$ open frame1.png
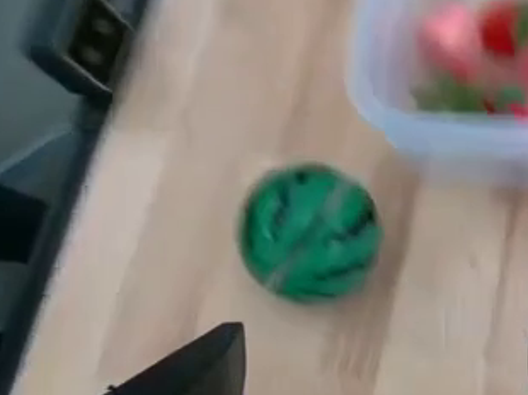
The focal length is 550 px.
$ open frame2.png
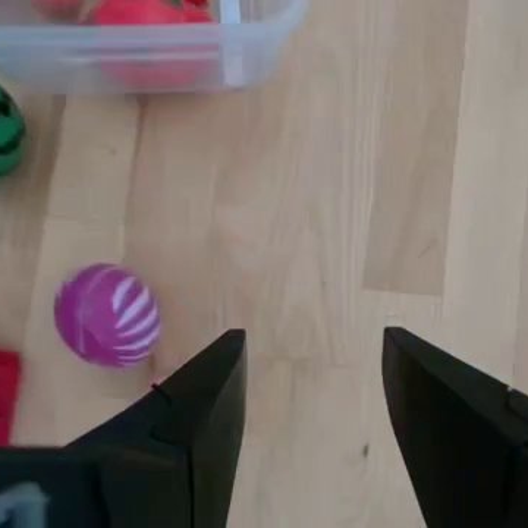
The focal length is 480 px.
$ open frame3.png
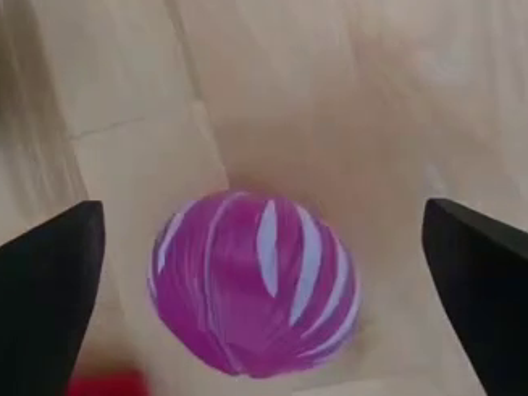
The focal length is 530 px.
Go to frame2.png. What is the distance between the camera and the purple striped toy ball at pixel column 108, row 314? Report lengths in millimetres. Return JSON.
{"value_mm": 223}
